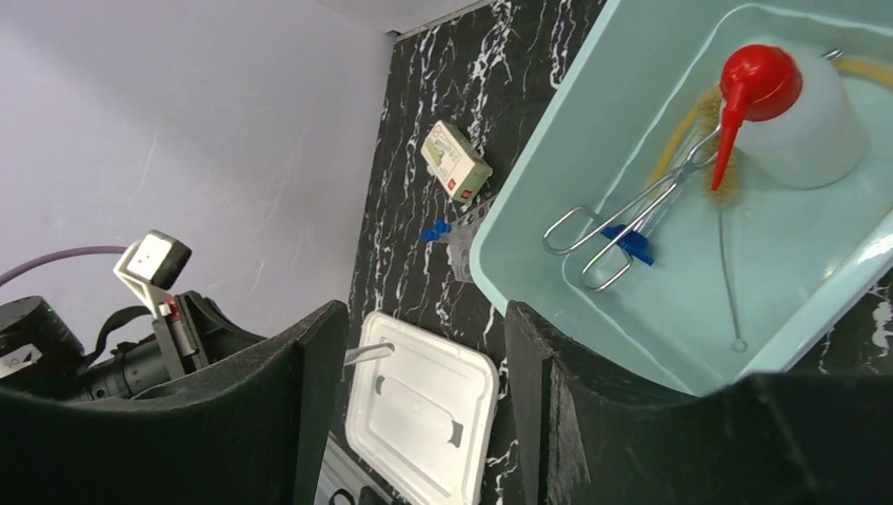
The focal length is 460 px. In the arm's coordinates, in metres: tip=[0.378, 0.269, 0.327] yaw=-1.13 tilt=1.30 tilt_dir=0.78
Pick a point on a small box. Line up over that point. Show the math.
Small box: pixel (460, 168)
Going straight down, the gripper lands at: (747, 345)
Error right in the image ≈ -0.267 m
Error up in the image ≈ 0.233 m
Image right, in the arm's axes = (cos(yaw), sin(yaw)) = (cos(-1.13), sin(-1.13)) = (0.427, -0.904)
Image up, in the arm's axes = (-sin(yaw), cos(yaw)) = (0.904, 0.427)
Move = error right × image right + error up × image up = -0.267 × (0.427, -0.904) + 0.233 × (0.904, 0.427) = (0.097, 0.341) m
New position = tip + move = (0.378, 0.269) + (0.097, 0.341) = (0.475, 0.610) m
Distance to move = √(0.097² + 0.341²) = 0.355 m
Already lined up (within 0.02 m)? 0.355 ≥ 0.02, so no
